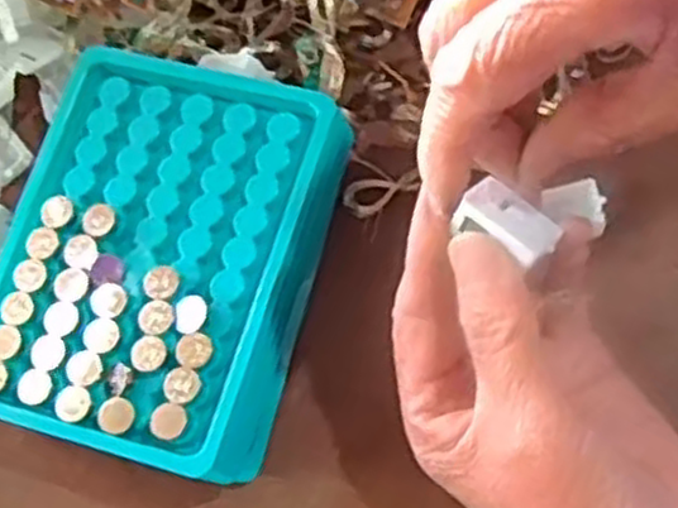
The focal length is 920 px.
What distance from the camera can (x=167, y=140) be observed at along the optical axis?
0.320 m

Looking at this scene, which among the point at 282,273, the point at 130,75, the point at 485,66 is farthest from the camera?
the point at 130,75

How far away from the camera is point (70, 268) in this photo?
30.4cm

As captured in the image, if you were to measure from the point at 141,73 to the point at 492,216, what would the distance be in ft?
0.480

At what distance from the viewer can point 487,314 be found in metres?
0.245

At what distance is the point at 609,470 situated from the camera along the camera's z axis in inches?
9.42

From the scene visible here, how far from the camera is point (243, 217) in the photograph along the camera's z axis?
30.4 centimetres

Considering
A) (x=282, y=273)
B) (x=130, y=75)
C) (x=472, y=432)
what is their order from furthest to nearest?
(x=130, y=75) → (x=282, y=273) → (x=472, y=432)

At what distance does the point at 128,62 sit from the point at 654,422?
214mm

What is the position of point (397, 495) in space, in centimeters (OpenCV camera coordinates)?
(1.9, 8.0, 29.9)

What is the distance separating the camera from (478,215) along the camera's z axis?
247mm

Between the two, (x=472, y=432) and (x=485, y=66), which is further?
(x=472, y=432)

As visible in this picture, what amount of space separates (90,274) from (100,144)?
4.9 centimetres

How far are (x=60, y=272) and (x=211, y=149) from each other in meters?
0.064

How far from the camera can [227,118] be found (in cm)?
31.8

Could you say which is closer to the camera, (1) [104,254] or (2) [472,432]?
(2) [472,432]

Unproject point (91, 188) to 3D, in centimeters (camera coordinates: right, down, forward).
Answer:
(-8.4, -2.2, 31.9)

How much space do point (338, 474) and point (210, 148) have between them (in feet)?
0.389

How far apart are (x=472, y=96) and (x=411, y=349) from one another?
0.292 feet

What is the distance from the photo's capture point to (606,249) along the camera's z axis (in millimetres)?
313

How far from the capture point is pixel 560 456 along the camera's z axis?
9.18 inches

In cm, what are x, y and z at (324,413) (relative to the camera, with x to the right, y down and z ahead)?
(-0.5, 5.5, 31.3)
